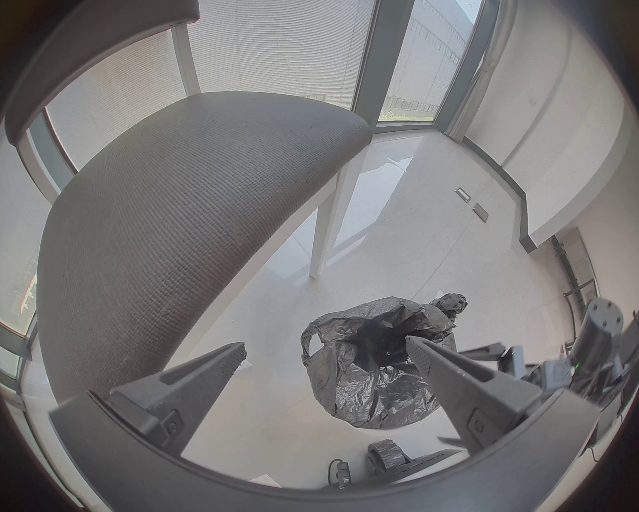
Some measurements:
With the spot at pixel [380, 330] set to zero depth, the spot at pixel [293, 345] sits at 16.0 cm.
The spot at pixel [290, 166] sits 9.4 cm from the camera.
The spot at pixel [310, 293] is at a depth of 51.2 cm.
